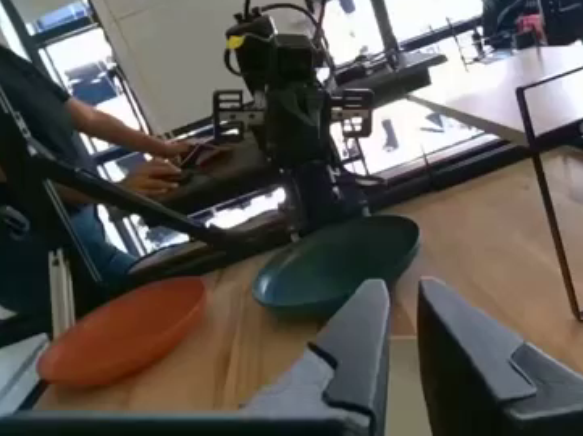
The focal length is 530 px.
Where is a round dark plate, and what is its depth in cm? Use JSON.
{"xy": [359, 251], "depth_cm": 63.7}
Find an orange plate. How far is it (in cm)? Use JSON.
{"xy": [128, 333], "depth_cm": 64.0}
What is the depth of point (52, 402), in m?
0.536
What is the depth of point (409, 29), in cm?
310.6
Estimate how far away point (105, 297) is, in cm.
76.9
